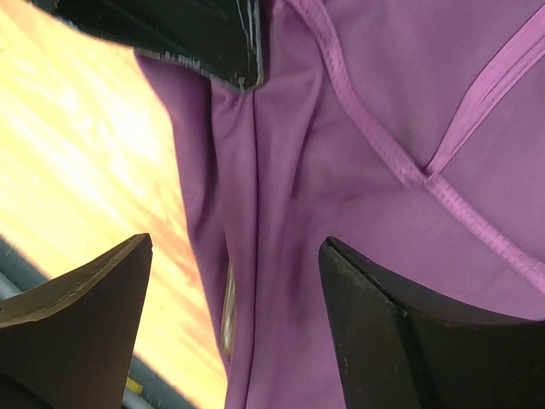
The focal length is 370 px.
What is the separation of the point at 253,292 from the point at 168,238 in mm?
52

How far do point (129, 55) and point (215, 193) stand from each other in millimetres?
77

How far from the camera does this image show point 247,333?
19.5 centimetres

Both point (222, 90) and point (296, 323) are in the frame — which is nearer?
point (222, 90)

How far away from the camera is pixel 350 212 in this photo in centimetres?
18.2

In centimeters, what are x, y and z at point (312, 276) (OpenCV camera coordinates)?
(2.0, 3.6, 18.8)

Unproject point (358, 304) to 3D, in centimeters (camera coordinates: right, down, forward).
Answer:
(2.3, 2.8, 10.4)

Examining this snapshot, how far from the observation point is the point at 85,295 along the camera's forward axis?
0.084 m

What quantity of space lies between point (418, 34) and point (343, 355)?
136mm

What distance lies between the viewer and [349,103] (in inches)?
6.73

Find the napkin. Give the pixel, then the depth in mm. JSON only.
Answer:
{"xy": [387, 128], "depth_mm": 173}

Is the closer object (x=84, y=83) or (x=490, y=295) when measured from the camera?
(x=84, y=83)

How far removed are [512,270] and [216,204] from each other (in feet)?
0.481

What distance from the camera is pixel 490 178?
0.178 m

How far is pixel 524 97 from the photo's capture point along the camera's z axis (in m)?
0.171

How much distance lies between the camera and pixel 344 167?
17.7 centimetres

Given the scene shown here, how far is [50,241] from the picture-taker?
0.184 meters

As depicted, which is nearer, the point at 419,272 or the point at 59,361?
the point at 59,361
